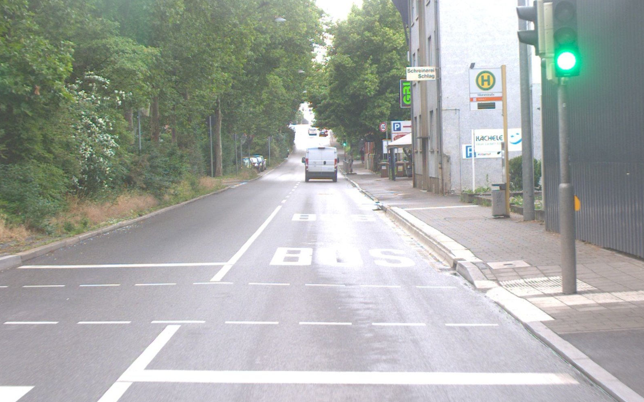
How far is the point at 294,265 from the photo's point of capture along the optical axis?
67.3 ft

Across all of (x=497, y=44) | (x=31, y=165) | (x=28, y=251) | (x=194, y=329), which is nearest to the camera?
(x=194, y=329)

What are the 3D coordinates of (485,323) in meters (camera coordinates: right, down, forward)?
(1.61, 1.20, 13.62)

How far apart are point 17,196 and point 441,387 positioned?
55.6ft

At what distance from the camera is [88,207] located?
1163 inches

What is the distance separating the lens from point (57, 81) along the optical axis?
86.1ft

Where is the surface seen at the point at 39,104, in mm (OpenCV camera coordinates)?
(-5269, -1789, 25985)

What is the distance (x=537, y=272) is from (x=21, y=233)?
954 cm

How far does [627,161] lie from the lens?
64.0 ft

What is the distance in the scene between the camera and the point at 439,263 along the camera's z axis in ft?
69.8

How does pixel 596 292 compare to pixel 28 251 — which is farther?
pixel 28 251

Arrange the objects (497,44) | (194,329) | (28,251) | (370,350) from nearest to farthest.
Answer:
(370,350), (194,329), (28,251), (497,44)

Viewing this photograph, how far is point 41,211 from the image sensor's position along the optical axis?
2536cm

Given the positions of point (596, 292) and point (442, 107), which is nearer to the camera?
point (596, 292)

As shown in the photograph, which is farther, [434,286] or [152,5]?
[152,5]

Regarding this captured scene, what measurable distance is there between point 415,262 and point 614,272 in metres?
4.83

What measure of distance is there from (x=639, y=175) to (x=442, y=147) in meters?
37.9

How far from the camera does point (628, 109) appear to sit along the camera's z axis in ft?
63.6

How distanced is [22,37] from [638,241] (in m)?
16.6

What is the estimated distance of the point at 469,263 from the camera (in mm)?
19821

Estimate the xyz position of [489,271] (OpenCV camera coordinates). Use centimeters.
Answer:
(219, 92, 1814)

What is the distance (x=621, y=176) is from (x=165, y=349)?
10418 millimetres

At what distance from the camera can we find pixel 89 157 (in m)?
29.6
